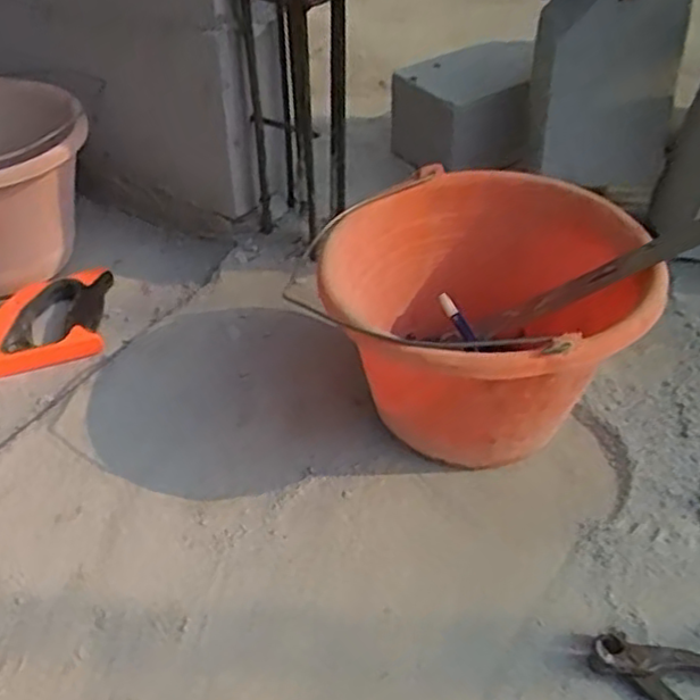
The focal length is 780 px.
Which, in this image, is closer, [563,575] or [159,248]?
[563,575]

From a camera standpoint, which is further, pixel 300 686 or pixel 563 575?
pixel 563 575

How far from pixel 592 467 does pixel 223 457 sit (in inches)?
12.14

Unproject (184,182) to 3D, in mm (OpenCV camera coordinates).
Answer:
(-183, -182, 860)

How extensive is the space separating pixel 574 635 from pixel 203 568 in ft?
0.890

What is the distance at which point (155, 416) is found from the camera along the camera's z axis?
0.720 metres

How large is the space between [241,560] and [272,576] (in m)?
0.028

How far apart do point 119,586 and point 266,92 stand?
0.545 metres

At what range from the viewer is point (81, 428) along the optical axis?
0.691 meters

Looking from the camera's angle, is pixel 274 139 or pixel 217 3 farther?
pixel 274 139

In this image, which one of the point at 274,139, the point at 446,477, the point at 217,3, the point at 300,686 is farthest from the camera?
the point at 274,139

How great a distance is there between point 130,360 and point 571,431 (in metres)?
0.430

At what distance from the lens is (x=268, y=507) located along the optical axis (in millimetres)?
619

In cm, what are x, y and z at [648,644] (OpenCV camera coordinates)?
(19.7, 19.7, 52.1)

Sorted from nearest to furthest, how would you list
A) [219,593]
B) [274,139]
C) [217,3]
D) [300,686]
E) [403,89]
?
[300,686]
[219,593]
[217,3]
[274,139]
[403,89]

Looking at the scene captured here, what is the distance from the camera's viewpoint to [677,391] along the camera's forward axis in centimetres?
71.0

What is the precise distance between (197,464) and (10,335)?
27.8 centimetres

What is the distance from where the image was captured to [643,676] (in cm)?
50.0

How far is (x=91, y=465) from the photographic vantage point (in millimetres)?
656

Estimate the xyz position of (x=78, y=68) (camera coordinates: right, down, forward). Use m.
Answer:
(-0.297, -0.305, 0.854)

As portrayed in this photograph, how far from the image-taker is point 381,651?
527mm

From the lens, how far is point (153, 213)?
3.146ft

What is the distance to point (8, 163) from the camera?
0.733 meters
